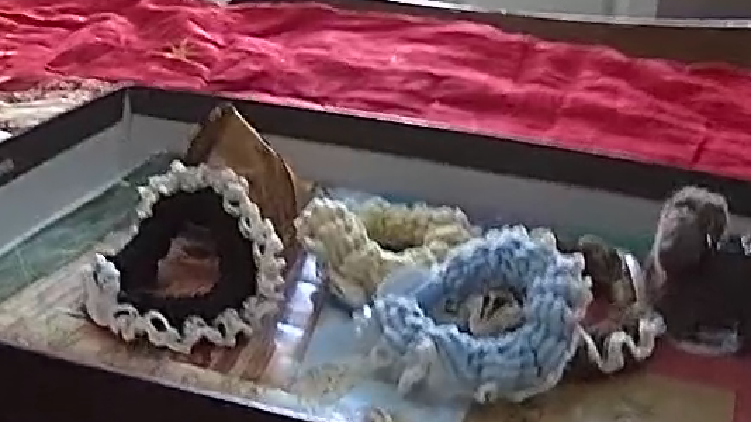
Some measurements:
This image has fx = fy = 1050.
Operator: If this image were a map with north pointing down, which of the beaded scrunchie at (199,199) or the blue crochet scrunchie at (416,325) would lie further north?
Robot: the blue crochet scrunchie
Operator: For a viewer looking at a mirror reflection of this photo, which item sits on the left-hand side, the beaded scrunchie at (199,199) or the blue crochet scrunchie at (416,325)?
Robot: the blue crochet scrunchie
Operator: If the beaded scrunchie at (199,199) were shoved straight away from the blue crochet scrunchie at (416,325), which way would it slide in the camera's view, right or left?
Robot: left
